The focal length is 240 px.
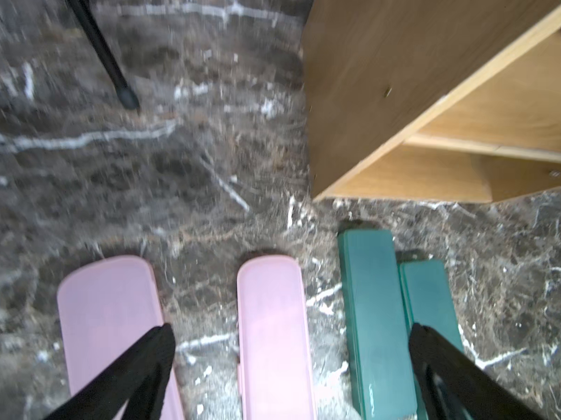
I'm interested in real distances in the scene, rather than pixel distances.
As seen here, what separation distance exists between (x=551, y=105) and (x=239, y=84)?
13.68 inches

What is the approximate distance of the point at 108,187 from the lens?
0.883 feet

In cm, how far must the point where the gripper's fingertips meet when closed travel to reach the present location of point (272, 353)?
17.9

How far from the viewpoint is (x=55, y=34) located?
29.4 centimetres

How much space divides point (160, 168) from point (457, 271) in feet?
1.428

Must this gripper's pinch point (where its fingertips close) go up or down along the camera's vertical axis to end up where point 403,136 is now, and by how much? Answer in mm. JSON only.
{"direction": "up", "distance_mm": 97}

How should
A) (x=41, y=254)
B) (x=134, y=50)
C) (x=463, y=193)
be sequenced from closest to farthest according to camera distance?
(x=41, y=254), (x=134, y=50), (x=463, y=193)

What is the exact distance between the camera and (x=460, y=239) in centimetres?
35.9

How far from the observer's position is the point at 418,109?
0.456 ft

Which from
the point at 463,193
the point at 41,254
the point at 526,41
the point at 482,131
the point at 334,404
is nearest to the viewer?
the point at 526,41

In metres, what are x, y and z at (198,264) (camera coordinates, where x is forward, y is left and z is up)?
(0.271, 0.090, -0.056)

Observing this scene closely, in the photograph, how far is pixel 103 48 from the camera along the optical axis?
0.237 meters

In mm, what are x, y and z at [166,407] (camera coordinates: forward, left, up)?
(223, 101, -166)

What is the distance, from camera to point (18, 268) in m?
0.238

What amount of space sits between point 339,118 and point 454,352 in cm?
21.5

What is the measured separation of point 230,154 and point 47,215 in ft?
0.629

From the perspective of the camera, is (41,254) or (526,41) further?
(41,254)

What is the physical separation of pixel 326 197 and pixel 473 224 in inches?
10.45

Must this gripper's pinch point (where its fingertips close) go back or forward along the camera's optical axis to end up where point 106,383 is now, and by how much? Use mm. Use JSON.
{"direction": "back", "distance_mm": 27}

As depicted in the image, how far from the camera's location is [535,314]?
0.357 m

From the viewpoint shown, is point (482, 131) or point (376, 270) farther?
point (376, 270)

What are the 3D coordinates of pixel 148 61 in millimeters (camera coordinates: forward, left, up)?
(313, 169, 181)

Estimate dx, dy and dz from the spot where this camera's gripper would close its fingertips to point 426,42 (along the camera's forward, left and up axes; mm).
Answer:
(36, -81, 142)

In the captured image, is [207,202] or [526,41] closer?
[526,41]

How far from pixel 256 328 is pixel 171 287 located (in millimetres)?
98

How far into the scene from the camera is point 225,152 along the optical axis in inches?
12.08

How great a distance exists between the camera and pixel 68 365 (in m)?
0.216
